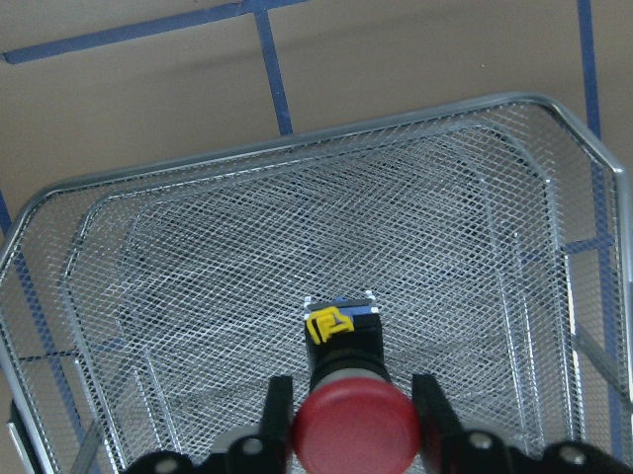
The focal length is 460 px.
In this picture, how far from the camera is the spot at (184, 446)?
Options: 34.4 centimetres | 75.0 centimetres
34.4 centimetres
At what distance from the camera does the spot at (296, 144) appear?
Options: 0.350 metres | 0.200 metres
0.200 metres
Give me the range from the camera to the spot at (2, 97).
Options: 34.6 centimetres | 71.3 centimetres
34.6 centimetres
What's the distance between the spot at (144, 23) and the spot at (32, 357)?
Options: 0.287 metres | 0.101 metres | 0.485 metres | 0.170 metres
0.287 metres
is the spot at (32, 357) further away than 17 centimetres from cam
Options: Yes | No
Yes
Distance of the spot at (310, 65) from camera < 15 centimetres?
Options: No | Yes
No
